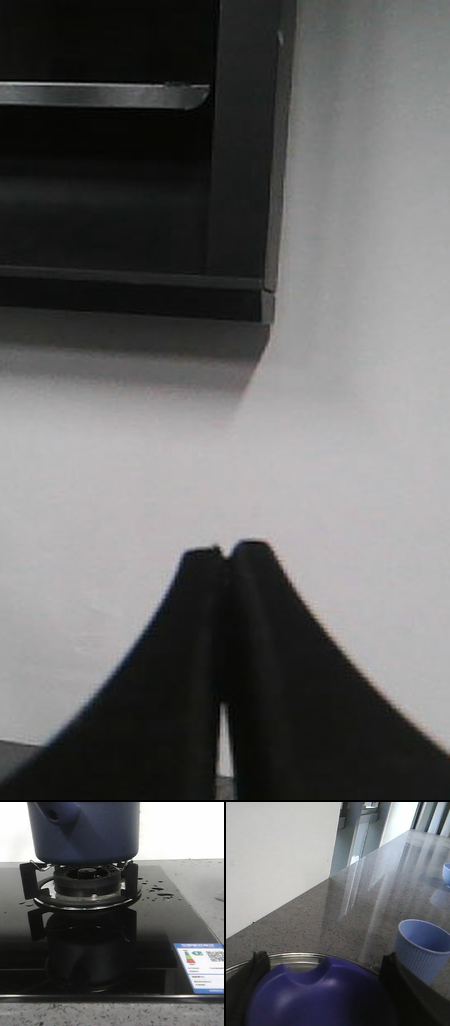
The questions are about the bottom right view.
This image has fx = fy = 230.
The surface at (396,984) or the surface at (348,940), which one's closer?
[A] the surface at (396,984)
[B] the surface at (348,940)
A
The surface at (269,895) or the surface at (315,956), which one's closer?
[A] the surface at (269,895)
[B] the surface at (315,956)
B
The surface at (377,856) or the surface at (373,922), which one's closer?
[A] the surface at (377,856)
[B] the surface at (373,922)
B
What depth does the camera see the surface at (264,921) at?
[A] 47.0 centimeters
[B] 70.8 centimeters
A
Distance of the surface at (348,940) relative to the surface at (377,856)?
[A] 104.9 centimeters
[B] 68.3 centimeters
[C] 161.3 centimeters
B
